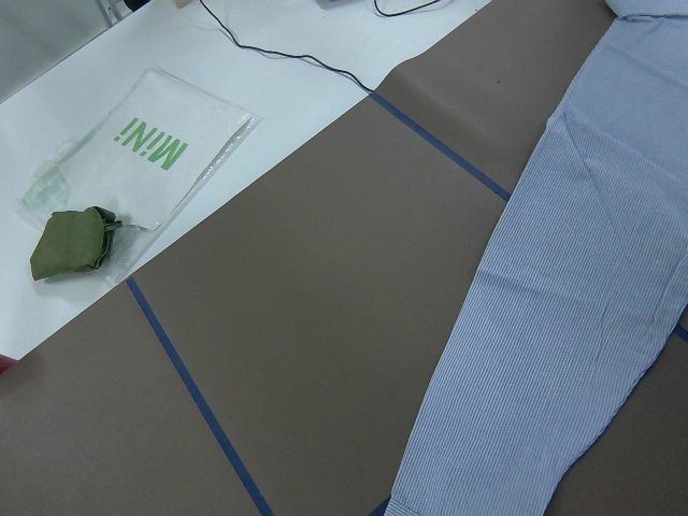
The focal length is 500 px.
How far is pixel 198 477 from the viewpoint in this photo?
1.615ft

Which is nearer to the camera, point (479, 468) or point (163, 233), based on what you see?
point (479, 468)

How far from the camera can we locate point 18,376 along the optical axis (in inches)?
23.33

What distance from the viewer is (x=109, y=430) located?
1.758 ft

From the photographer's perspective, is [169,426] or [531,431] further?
[169,426]

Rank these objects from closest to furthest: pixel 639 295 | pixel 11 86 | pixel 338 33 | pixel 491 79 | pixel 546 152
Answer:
pixel 639 295, pixel 546 152, pixel 491 79, pixel 338 33, pixel 11 86

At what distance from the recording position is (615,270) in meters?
0.496

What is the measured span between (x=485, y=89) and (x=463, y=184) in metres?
0.147

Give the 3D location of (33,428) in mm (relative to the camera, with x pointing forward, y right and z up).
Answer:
(557, -348, -187)

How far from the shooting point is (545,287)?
19.82 inches

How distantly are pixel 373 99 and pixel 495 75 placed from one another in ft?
0.522

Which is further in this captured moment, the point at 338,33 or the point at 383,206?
the point at 338,33

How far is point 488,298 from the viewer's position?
51.1 cm

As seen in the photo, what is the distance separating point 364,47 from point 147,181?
0.440 m

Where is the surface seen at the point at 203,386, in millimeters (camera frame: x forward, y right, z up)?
(536, -151, -135)

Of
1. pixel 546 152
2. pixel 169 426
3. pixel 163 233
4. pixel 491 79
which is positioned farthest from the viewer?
pixel 163 233

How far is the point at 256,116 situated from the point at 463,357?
570mm

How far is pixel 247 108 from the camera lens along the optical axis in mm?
873

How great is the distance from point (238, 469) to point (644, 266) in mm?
446

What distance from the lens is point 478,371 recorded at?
0.480 m

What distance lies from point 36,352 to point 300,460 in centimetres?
36.3

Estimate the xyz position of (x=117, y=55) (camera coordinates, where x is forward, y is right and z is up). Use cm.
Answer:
(102.5, -46.6, 42.3)

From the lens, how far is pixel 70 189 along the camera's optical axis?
0.879m
